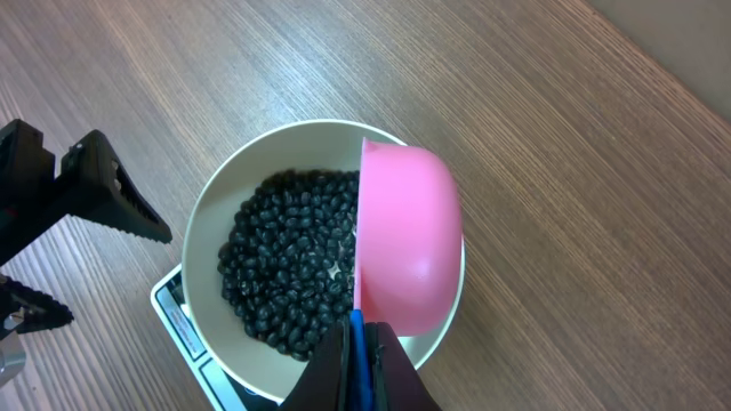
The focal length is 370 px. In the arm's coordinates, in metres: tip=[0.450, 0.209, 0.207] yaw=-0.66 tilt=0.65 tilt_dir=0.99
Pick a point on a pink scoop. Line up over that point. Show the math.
Pink scoop: pixel (409, 218)
Where the gripper would land: (378, 303)
Gap right in the image ≈ 0.014 m
Gap up in the image ≈ 0.035 m
Image right, in the arm's axes = (cos(yaw), sin(yaw)) = (cos(-0.66), sin(-0.66)) = (0.790, -0.613)
Image up, in the arm's axes = (-sin(yaw), cos(yaw)) = (0.613, 0.790)
Move = gap right × image right + gap up × image up = 0.014 × (0.790, -0.613) + 0.035 × (0.613, 0.790) = (0.033, 0.019) m
New position = tip + move = (0.450, 0.209) + (0.033, 0.019) = (0.483, 0.228) m
Length of the move = √(0.033² + 0.019²) = 0.038 m
Lined up to begin with (within 0.02 m)? 0.038 ≥ 0.02, so no
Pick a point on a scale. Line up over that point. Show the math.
Scale: pixel (230, 388)
Where the gripper would land: (378, 303)
Gap right in the image ≈ -0.115 m
Gap up in the image ≈ -0.067 m
Image right, in the arm's axes = (cos(yaw), sin(yaw)) = (cos(-0.66), sin(-0.66)) = (0.790, -0.613)
Image up, in the arm's axes = (-sin(yaw), cos(yaw)) = (0.613, 0.790)
Move = gap right × image right + gap up × image up = -0.115 × (0.790, -0.613) + (-0.067) × (0.613, 0.790) = (-0.132, 0.018) m
New position = tip + move = (0.450, 0.209) + (-0.132, 0.018) = (0.318, 0.227) m
Length of the move = √((-0.132)² + 0.018²) = 0.133 m
Lined up to begin with (within 0.02 m)? 0.133 ≥ 0.02, so no
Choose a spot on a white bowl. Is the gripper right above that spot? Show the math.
White bowl: pixel (318, 143)
Where the gripper would land: (378, 303)
Gap right in the image ≈ -0.039 m
Gap up in the image ≈ 0.108 m
Image right, in the arm's axes = (cos(yaw), sin(yaw)) = (cos(-0.66), sin(-0.66)) = (0.790, -0.613)
Image up, in the arm's axes = (-sin(yaw), cos(yaw)) = (0.613, 0.790)
Move = gap right × image right + gap up × image up = -0.039 × (0.790, -0.613) + 0.108 × (0.613, 0.790) = (0.035, 0.109) m
New position = tip + move = (0.450, 0.209) + (0.035, 0.109) = (0.485, 0.318) m
Length of the move = √(0.035² + 0.109²) = 0.114 m
Lined up (within 0.02 m)? 0.114 ≥ 0.02, so no
